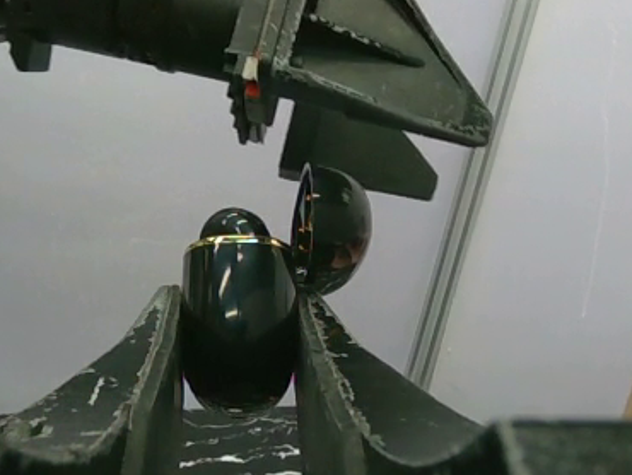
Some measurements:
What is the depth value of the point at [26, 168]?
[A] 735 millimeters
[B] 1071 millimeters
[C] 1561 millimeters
A
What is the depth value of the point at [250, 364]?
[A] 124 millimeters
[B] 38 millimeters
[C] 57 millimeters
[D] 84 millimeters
A
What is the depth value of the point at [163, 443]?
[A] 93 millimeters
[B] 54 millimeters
A
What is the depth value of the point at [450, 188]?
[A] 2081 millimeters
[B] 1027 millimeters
B
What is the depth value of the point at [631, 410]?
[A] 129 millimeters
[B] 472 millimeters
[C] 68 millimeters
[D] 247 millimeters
B
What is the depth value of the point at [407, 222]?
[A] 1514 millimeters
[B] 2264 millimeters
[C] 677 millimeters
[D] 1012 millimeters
D
